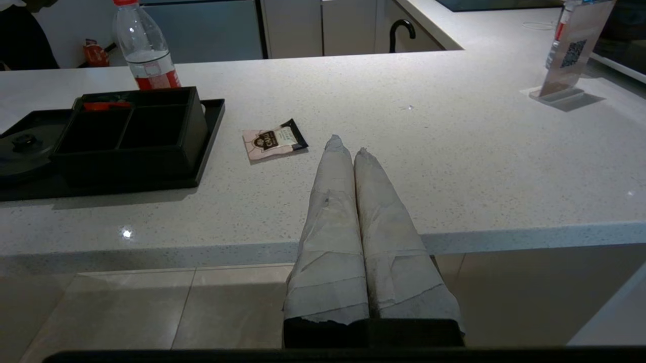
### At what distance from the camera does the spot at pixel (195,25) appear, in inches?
75.4 inches.

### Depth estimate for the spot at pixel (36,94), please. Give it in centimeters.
69.3 centimeters.

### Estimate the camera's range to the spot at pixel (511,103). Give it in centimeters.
60.3 centimeters.

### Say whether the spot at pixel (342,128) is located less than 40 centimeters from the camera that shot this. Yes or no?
No.

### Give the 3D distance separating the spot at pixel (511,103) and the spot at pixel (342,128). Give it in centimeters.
33.0 centimeters.

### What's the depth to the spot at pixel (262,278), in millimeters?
1397 millimeters.

